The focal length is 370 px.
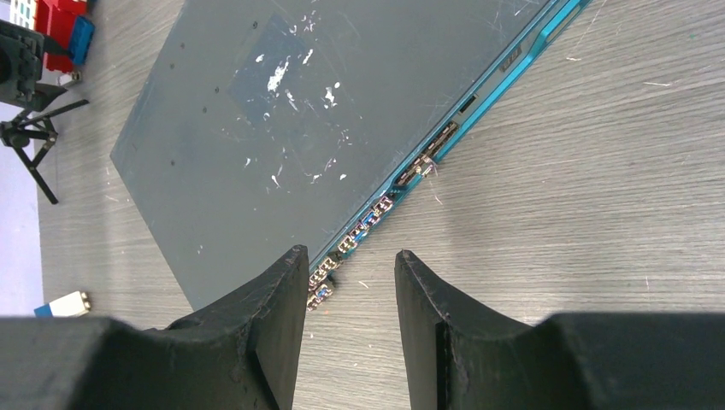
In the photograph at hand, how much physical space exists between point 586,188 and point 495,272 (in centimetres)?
7.9

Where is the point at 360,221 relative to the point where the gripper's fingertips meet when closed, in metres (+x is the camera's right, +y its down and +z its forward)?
(0.005, -0.009, 0.121)

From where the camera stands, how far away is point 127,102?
48.9 cm

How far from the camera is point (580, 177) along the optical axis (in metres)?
0.230

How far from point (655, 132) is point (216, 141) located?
32.7 centimetres

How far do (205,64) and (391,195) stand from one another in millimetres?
222

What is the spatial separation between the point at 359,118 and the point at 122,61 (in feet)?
1.378

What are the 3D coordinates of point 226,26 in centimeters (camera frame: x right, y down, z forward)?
(-11.8, -16.4, 32.8)

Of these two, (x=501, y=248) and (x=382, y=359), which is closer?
(x=501, y=248)

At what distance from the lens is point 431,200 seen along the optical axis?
279mm

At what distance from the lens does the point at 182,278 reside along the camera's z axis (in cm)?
36.7

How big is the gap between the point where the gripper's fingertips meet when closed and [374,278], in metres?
0.161

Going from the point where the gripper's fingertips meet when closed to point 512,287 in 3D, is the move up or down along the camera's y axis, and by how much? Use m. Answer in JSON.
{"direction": "down", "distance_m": 0.035}

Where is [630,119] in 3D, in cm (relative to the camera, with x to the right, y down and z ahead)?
(16.1, -5.4, 21.6)

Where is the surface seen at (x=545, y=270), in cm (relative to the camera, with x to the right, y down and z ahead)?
(12.3, 4.0, 24.1)

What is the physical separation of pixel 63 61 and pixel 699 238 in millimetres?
745

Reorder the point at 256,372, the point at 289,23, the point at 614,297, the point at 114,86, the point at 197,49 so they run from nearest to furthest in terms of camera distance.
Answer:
the point at 256,372 < the point at 614,297 < the point at 289,23 < the point at 197,49 < the point at 114,86

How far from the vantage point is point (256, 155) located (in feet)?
1.024

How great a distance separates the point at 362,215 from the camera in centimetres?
26.3

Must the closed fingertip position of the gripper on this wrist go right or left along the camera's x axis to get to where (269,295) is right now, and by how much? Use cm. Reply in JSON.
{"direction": "left", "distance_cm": 1.9}

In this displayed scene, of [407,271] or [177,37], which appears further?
[177,37]

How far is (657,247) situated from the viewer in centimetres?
21.1

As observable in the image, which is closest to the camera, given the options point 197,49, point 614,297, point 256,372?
point 256,372

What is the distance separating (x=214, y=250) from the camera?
342mm

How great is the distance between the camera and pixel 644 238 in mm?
214

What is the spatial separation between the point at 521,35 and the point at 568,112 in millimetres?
61

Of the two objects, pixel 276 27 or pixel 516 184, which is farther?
pixel 276 27
